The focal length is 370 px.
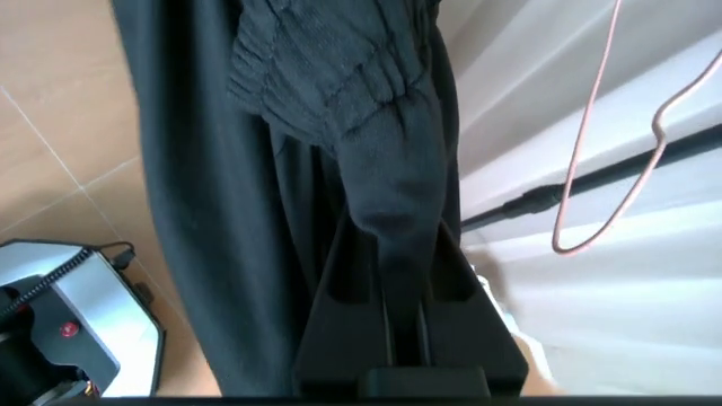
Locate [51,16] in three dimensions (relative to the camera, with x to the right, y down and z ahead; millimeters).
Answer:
(-961, -594, 1123)

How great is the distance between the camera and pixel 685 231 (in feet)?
2.19

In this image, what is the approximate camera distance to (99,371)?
75.4cm

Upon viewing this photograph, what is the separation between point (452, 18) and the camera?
792 mm

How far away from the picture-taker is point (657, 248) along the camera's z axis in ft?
2.40

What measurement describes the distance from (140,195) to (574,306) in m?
1.31

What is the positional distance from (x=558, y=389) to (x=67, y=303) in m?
1.58

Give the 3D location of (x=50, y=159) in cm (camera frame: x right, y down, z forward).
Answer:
(-87.3, -12.9, 101.6)

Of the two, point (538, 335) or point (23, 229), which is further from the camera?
point (538, 335)

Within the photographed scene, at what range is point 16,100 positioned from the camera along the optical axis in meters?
1.02

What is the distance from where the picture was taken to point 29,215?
964 millimetres

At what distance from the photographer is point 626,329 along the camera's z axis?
36.62 inches

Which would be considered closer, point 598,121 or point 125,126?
point 598,121

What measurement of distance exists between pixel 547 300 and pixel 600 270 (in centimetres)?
27.3

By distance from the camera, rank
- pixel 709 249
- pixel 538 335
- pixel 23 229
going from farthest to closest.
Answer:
1. pixel 538 335
2. pixel 23 229
3. pixel 709 249

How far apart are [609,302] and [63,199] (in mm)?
1497

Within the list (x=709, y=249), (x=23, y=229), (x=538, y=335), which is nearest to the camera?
(x=709, y=249)

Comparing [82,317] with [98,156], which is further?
[98,156]

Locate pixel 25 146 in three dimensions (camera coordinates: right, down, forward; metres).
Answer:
(-0.930, -0.166, 1.002)

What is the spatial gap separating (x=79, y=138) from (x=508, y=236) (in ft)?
4.26

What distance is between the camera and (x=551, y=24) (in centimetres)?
63.8

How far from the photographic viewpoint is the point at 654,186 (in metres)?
0.66

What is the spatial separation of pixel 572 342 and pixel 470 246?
434mm
